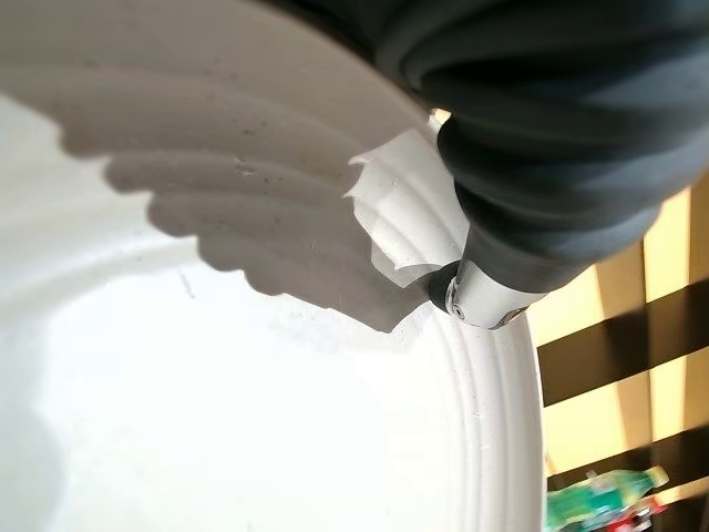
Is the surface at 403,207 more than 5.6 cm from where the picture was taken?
yes
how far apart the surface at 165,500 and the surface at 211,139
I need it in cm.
10.3
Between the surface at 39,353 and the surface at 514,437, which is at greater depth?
surface at 514,437
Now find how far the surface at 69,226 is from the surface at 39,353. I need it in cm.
3.3
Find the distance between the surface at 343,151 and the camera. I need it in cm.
9.8
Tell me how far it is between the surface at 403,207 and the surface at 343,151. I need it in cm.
2.5
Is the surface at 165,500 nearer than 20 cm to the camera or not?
yes
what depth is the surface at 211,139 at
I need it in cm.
9.0
